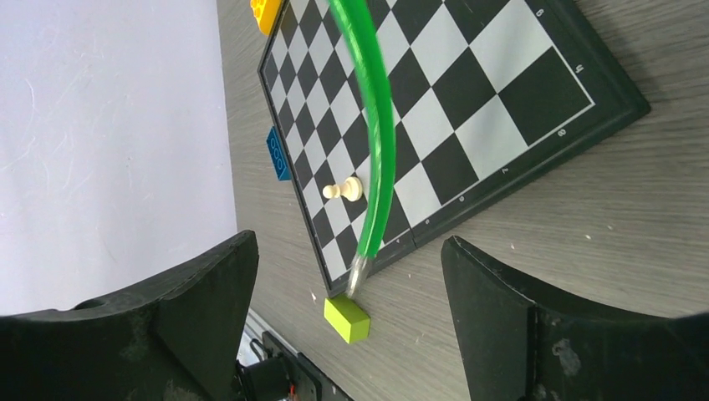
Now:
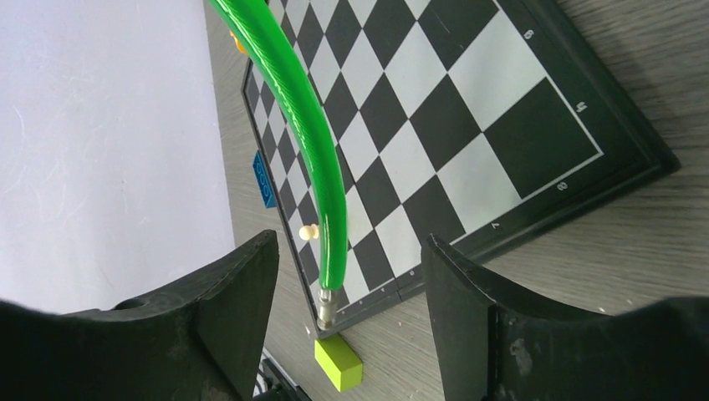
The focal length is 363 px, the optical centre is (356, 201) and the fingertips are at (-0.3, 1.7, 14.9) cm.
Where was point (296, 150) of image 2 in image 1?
[316, 123]
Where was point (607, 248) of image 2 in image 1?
[594, 186]
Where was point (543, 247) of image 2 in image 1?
[543, 191]
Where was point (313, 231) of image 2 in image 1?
[336, 190]
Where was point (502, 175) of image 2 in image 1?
[513, 128]
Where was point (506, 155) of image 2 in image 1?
[516, 112]
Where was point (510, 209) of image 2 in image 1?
[518, 155]
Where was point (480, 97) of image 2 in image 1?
[496, 65]
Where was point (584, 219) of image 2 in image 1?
[576, 162]
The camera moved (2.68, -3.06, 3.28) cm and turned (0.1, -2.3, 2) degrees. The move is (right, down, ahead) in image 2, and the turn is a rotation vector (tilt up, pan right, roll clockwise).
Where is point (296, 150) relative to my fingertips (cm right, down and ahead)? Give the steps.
Match in image 1: (316, 123)
Lens distortion: small
With the camera's turn undone = (316, 123) rotated by (-0.1, 2.3, -2) degrees = (328, 125)
Parallax in x = 328 - 296 = 32 px
Pixels from centre = 328 - 356 = -28 px
Depth = (focal length × move right - pixels from centre × move ahead) / parallax = (363 × 2.68 - (-28) × 3.28) / 32 = (972.84 - (-91.84)) / 32 = 1064.68 / 32 = 33.3 cm
Right of the camera = (x - centre x) × depth / focal length = (296 - 356) × 33.3 / 363 = -5.5 cm
Down from the camera = (y - centre y) × depth / focal length = (150 - 201) × 33.3 / 363 = -4.7 cm
From the fingertips = (right, down, depth) - fingertips = (-5.5, -4.7, 33.3) - (-0.3, 1.7, 14.9) = (-5.2, -6.4, 18.4) cm
Between the fingers? no
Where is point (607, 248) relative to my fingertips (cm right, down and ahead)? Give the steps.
Match in image 1: (594, 186)
Lens distortion: small
With the camera's turn undone = (594, 186) rotated by (-0.1, 2.3, -2) degrees = (615, 177)
Parallax in y = 177 - 248 = -71 px
Pixels from centre = 177 - 201 = -24 px
Depth = (focal length × move down - pixels from centre × move ahead) / parallax = (363 × (-3.06) - (-24) × 3.28) / (-71) = (-1110.78 - (-78.72)) / (-71) = -1032.06 / (-71) = 14.5 cm
Right of the camera ≈ 10.2 cm
Down from the camera ≈ 1.9 cm
From the fingertips = (right, down, depth) - fingertips = (10.2, 1.9, 14.5) - (-0.3, 1.7, 14.9) = (10.5, 0.2, -0.4) cm
Between the fingers? no
